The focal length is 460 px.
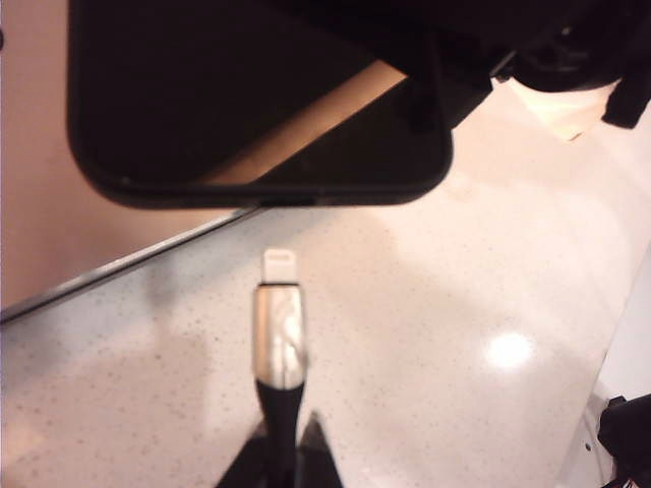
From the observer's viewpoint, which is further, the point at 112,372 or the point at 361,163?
the point at 112,372

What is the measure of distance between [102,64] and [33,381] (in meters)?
0.11

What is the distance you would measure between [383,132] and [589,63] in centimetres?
7.4

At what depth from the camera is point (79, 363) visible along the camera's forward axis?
0.520ft

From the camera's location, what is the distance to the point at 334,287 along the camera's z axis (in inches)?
9.21

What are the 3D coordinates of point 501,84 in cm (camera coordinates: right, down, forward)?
(18.3, -17.6, 50.7)

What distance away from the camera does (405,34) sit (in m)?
0.11

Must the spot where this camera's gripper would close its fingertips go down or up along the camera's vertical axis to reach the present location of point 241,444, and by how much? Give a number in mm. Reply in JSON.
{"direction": "down", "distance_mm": 36}

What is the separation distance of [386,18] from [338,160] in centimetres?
4.1

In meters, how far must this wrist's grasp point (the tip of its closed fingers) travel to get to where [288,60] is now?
0.08

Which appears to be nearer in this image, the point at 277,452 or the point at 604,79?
the point at 277,452

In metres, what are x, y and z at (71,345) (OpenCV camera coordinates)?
(-0.090, 0.034, 0.160)

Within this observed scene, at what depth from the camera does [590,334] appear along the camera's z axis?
0.34 meters

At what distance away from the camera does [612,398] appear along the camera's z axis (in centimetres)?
39.5

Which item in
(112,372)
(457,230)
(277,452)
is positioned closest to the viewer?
(277,452)

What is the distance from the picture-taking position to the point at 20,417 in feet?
0.47

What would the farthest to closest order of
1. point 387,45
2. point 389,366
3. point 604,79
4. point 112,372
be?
1. point 389,366
2. point 112,372
3. point 604,79
4. point 387,45

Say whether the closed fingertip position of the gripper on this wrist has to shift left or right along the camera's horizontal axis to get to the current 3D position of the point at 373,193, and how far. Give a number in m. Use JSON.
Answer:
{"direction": "right", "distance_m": 0.018}

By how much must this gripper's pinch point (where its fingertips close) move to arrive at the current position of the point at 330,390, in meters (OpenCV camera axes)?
(0.007, 0.026, 0.108)

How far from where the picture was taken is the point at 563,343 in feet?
1.03

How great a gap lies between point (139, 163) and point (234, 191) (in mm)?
18

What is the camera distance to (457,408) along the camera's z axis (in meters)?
0.23

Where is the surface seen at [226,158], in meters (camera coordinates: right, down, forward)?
(-0.021, -0.017, 0.090)

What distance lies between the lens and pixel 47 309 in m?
0.16

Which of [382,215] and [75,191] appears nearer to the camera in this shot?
[75,191]

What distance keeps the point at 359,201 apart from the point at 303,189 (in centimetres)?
1.3
